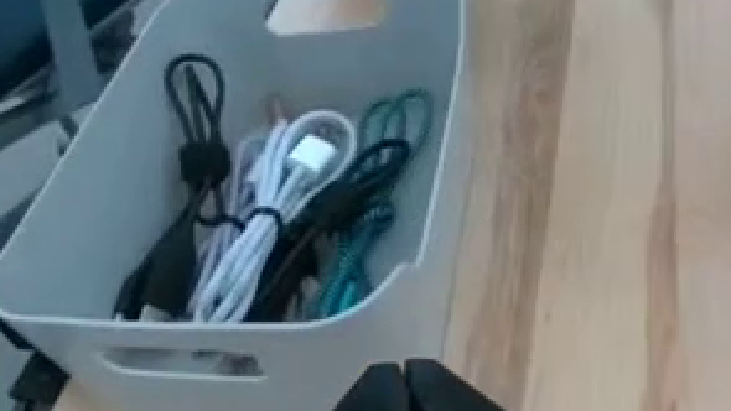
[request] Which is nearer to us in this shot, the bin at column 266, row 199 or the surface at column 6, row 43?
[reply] The bin at column 266, row 199.
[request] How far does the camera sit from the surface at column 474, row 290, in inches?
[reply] 12.1 inches.
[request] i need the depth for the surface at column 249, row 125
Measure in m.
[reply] 0.398 meters.
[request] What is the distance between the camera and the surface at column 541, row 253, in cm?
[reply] 31.3 centimeters.
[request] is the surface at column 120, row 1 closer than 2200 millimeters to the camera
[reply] Yes.
